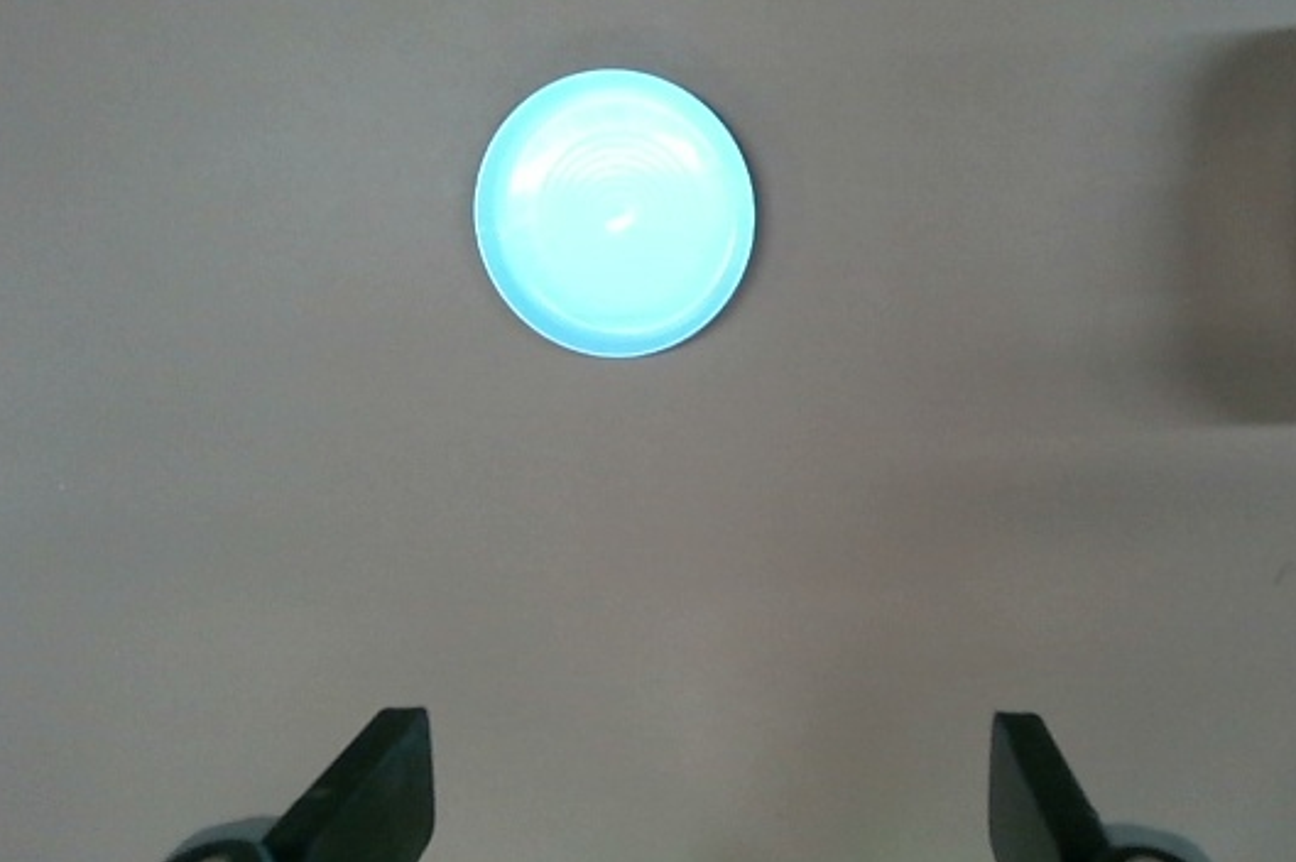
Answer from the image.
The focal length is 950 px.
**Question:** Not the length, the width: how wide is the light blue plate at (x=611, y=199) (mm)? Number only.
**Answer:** 182

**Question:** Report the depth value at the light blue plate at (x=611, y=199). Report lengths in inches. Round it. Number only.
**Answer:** 24

